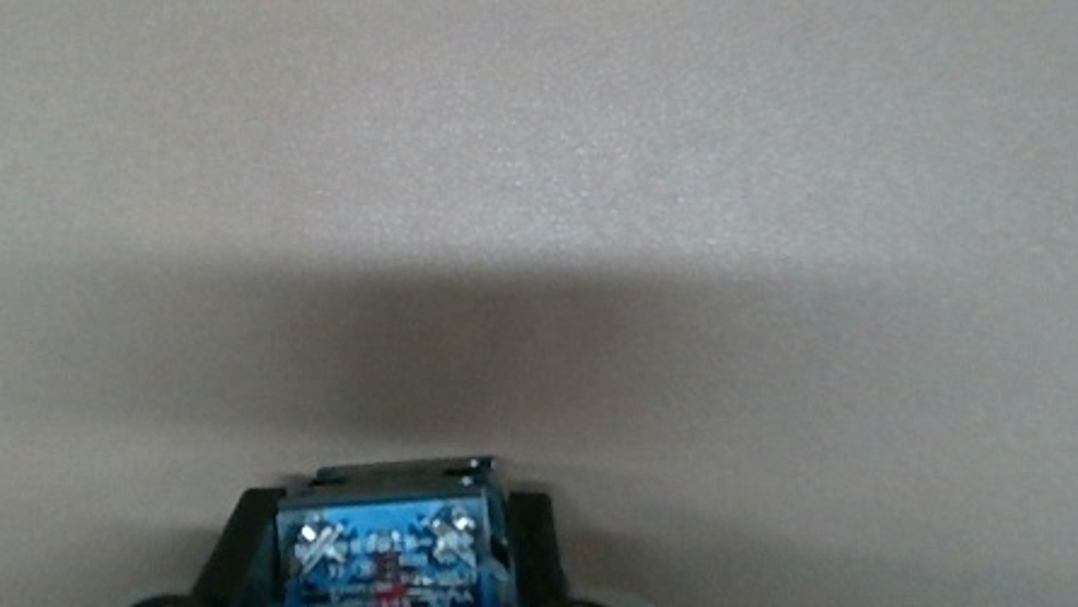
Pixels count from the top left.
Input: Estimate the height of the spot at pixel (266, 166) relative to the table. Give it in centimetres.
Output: 0.0 cm.
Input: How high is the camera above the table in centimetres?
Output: 17.0 cm.
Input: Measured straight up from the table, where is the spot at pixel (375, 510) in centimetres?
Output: 2.7 cm.
